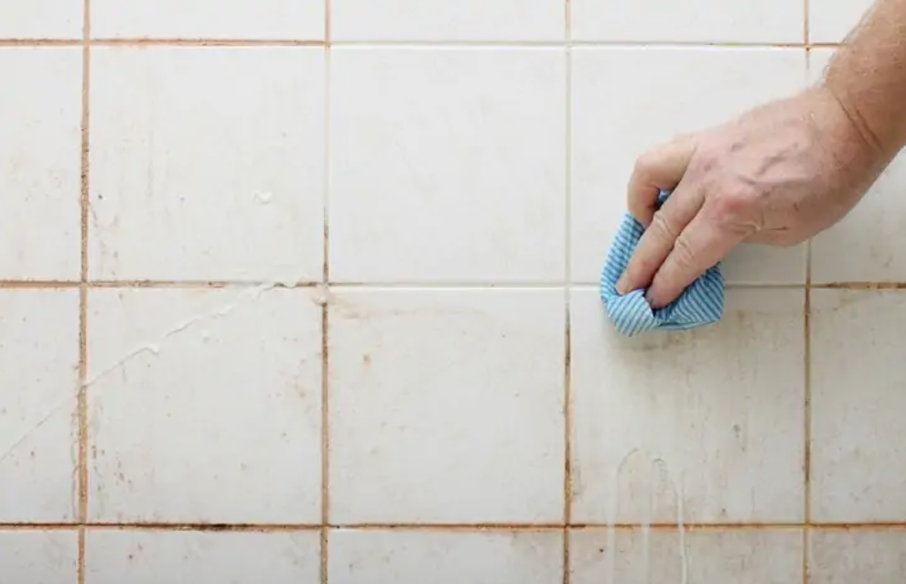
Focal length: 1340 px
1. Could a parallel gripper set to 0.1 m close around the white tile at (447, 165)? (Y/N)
N
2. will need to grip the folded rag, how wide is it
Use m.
0.076 m
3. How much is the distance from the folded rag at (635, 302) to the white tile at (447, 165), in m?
0.147 m
